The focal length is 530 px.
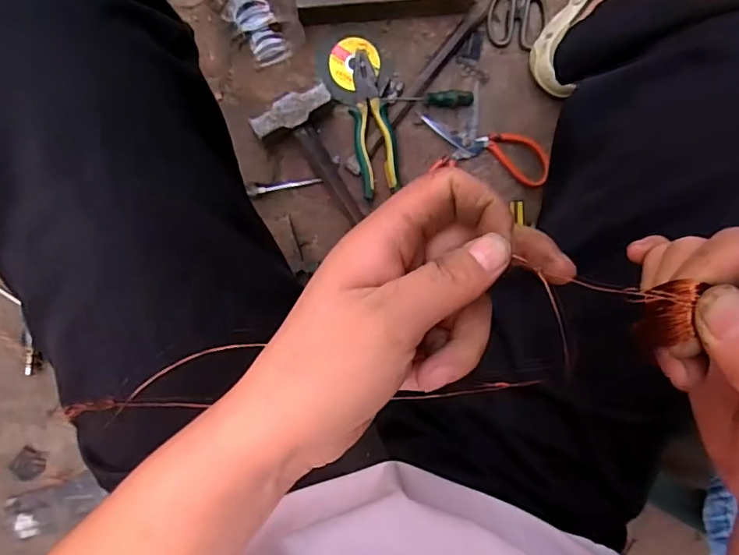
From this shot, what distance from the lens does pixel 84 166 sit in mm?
251

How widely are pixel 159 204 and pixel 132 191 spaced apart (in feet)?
0.049

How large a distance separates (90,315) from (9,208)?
66mm

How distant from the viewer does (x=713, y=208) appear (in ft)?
1.026

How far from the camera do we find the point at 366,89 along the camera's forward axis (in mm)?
680

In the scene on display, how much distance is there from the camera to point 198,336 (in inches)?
12.33

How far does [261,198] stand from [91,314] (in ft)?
1.450

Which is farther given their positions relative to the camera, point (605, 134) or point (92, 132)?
point (605, 134)

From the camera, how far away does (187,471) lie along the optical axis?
19.7 centimetres

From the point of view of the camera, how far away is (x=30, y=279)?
27.3cm

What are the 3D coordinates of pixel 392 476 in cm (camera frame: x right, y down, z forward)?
(1.4, 12.2, 32.1)

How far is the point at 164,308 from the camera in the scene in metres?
0.295

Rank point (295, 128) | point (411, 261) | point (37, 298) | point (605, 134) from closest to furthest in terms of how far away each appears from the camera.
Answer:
point (411, 261)
point (37, 298)
point (605, 134)
point (295, 128)

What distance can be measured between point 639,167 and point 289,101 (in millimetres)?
446

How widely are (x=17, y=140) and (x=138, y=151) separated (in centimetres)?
5.1

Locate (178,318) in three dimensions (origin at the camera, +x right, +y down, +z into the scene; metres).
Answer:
(-0.110, 0.024, 0.302)

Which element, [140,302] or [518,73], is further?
[518,73]

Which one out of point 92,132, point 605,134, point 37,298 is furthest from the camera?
point 605,134

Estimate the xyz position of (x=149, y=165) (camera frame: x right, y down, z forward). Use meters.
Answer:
(-0.114, -0.058, 0.272)

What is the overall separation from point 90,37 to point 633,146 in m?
0.320

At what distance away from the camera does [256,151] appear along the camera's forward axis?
0.693 m

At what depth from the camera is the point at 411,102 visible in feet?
2.302
